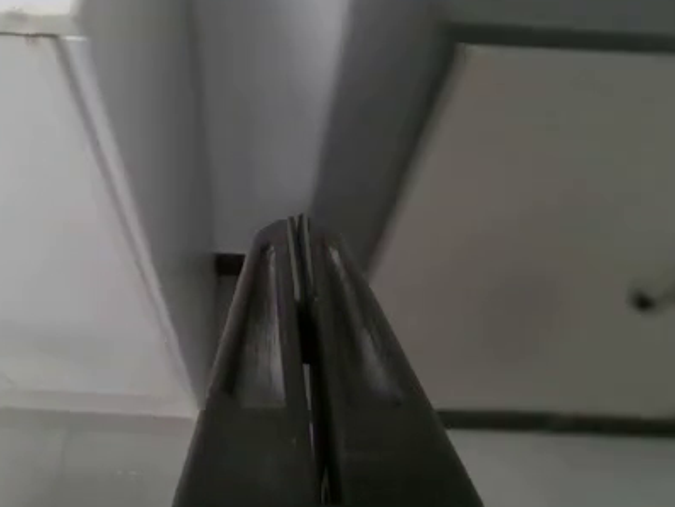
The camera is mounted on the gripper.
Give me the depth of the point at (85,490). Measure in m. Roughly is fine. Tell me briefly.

The depth of the point at (85,490) is 0.94 m.

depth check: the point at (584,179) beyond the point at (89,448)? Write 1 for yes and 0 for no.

0

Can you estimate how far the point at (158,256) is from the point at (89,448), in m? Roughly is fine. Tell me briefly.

Going straight from the point at (89,448) to the point at (158,256) covers 0.65 m.

